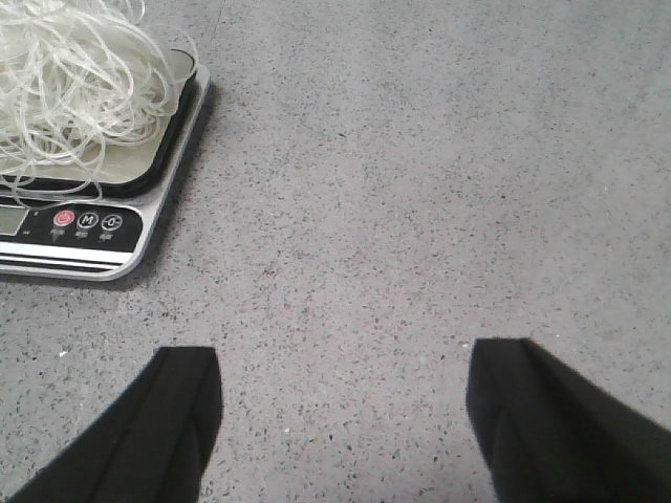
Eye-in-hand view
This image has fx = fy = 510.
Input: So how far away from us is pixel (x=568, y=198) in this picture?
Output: about 360 millimetres
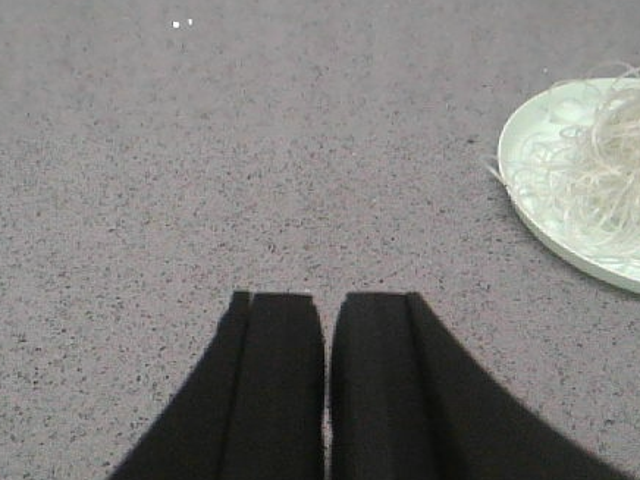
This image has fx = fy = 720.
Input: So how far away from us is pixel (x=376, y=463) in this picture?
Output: about 82 millimetres
